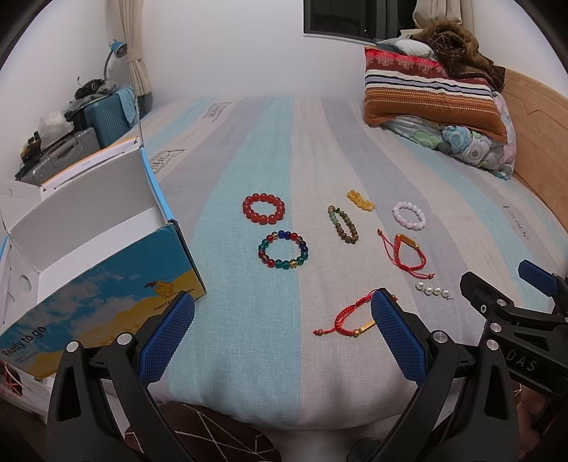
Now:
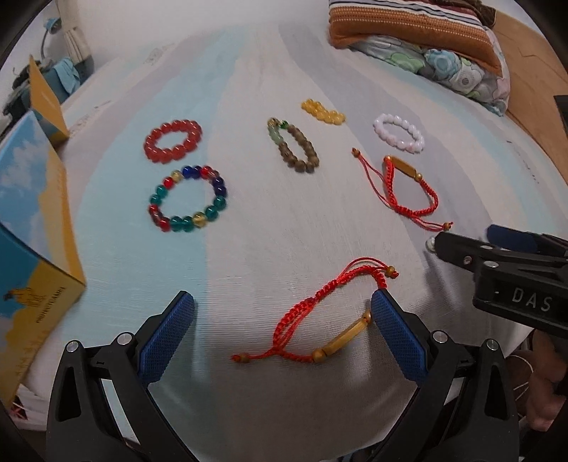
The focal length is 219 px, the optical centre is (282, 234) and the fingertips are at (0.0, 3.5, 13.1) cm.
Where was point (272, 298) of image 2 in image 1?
[334, 305]
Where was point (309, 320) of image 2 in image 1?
[351, 316]
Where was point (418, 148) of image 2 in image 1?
[420, 227]
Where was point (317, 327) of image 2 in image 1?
[355, 320]
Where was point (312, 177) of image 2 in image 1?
[354, 246]
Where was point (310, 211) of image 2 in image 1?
[352, 264]
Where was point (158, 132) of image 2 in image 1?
[251, 199]
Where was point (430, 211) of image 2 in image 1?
[420, 267]
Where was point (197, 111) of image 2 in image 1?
[275, 187]
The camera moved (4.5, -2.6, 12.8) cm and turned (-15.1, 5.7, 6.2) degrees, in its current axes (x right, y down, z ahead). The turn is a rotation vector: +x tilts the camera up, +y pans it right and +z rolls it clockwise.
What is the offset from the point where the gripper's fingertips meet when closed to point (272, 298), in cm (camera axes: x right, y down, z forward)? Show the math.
Same point in image 1: (334, 305)
Lens distortion: small
With the camera's turn undone = (334, 305) rotated by (15.1, -5.7, -6.2) degrees = (313, 240)
Disparity in y = 240 - 298 = -58 px
Pixels from centre = 240 - 234 = 6 px
Depth = (focal length * move down - pixels from centre * move ahead) / disparity = (219 * (-2.6) - 6 * 12.8) / (-58) = (-569.4 - 76.8) / (-58) = -646.2 / (-58) = 11.1 cm
Right of the camera: about -0.5 cm
Down from the camera: about 3.4 cm
Offset = (right, down, depth) - fingertips = (-0.5, 3.4, 11.1) - (0.0, 3.5, 13.1) = (-0.5, -0.1, -2.0) cm
Would closing now pinch that exact spot? yes
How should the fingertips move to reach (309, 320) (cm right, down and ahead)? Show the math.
Same point in image 1: (351, 316)
Lens distortion: too large to triangulate
Estimated depth: about 11.4 cm
Right of the camera: about 1.5 cm
Down from the camera: about 4.8 cm
Offset = (right, down, depth) - fingertips = (1.5, 4.8, 11.4) - (0.0, 3.5, 13.1) = (1.5, 1.3, -1.7) cm
Would closing now pinch that exact spot? yes
